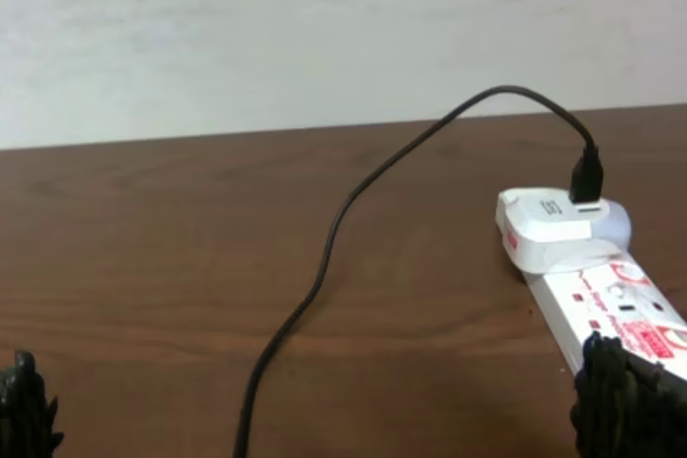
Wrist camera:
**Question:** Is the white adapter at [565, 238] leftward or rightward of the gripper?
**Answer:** The lateral correction needed for the white adapter at [565, 238] is to the right.

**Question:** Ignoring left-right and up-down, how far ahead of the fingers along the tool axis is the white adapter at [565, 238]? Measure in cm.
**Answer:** Counting only the direction the gripper points, the white adapter at [565, 238] is ahead of the jaw tips by 20.9 cm.

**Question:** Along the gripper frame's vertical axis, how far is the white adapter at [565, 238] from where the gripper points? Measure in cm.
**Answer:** The up/down offset of the white adapter at [565, 238] from the tool axis, in the gripper frame, is 7.3 cm down.

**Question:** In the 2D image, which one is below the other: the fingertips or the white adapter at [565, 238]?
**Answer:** The fingertips appear below the white adapter at [565, 238] in the 2D image.

